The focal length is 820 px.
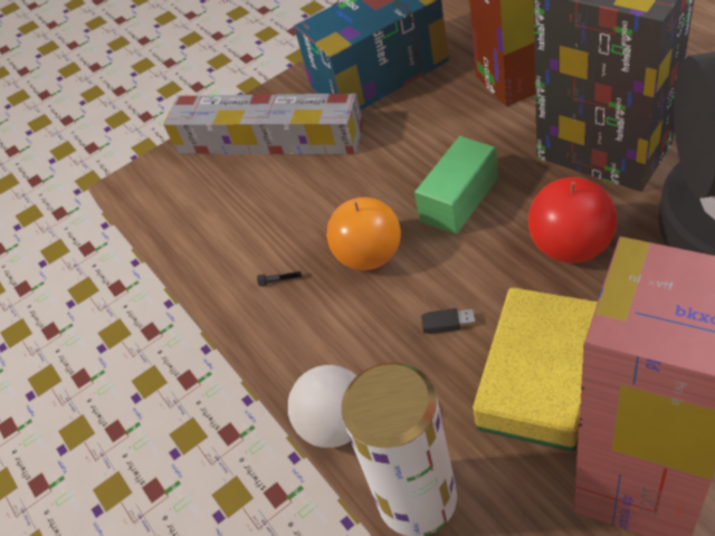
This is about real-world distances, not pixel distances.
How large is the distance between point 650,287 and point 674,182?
284 millimetres

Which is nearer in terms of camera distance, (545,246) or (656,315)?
(656,315)

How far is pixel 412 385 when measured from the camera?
1.466 feet

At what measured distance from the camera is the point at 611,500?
484 mm

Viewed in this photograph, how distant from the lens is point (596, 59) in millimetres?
609

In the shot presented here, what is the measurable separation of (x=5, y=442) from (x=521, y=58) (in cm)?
124.4

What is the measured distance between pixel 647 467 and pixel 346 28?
505mm

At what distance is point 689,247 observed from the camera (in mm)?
603

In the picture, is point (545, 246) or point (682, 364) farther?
point (545, 246)

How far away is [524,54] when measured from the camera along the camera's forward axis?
2.430 ft

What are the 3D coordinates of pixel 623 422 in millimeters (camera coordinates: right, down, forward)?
(136, 79, 410)

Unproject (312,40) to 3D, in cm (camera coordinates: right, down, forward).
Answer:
(-4.2, -21.4, 77.2)

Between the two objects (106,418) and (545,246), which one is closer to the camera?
(545,246)

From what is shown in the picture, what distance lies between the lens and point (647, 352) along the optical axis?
36.3 cm

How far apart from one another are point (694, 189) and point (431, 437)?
282 mm

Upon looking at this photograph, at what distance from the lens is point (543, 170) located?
28.23 inches

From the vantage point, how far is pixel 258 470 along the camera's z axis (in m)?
1.407
